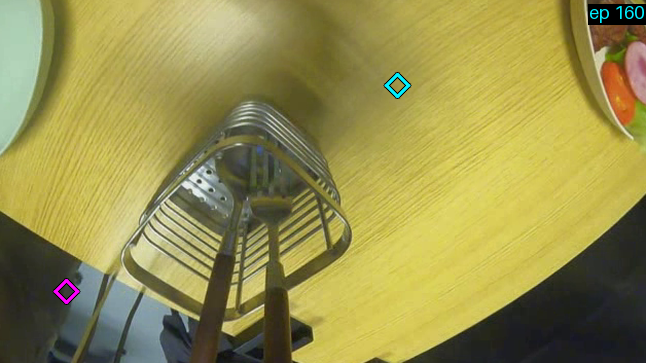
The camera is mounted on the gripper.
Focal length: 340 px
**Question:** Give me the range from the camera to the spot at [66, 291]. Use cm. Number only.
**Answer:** 38.9

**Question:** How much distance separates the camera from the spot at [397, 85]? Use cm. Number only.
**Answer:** 22.0

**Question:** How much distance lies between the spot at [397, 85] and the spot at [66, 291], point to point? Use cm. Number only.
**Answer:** 54.3

